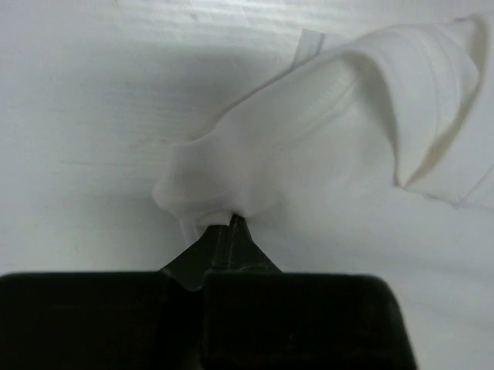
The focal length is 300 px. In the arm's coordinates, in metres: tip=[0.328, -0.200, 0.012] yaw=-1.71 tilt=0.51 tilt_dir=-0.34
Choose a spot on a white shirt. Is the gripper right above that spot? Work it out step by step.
White shirt: at (324, 146)
Spot straight below the gripper: (230, 221)
Offset right in the image ~ 0.041 m
Offset up in the image ~ 0.038 m
Image right, in the arm's axes = (cos(yaw), sin(yaw)) = (cos(-1.71), sin(-1.71)) = (-0.139, -0.990)
Image up, in the arm's axes = (-sin(yaw), cos(yaw)) = (0.990, -0.139)
Move = offset right * image right + offset up * image up = 0.041 * (-0.139, -0.990) + 0.038 * (0.990, -0.139) = (0.032, -0.046) m
Target = tip + move = (0.328, -0.200) + (0.032, -0.046) = (0.360, -0.246) m
Length of the move = sqrt(0.032**2 + (-0.046)**2) = 0.056 m
Lined up (within 0.02 m)? 0.056 >= 0.02, so no
